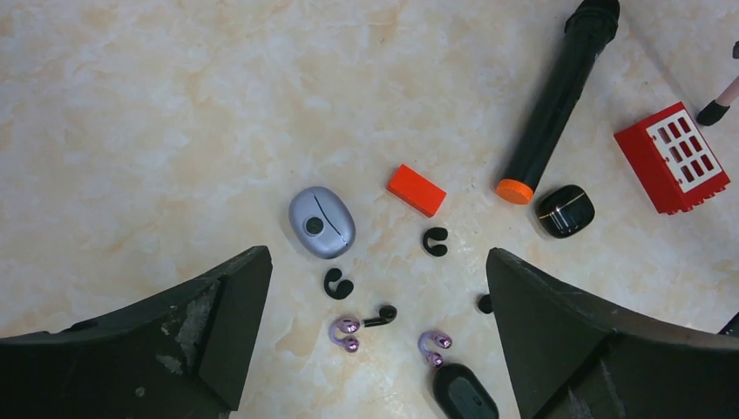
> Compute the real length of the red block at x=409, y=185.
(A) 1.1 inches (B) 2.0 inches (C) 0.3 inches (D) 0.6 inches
B
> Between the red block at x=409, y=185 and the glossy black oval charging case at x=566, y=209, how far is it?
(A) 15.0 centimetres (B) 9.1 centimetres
A
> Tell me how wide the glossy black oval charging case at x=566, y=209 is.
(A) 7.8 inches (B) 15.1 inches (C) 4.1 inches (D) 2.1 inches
D
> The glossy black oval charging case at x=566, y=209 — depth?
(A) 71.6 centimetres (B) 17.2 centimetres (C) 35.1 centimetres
C
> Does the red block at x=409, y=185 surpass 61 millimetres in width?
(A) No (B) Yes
A
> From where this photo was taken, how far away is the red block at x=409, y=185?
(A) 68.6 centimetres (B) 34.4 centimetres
B
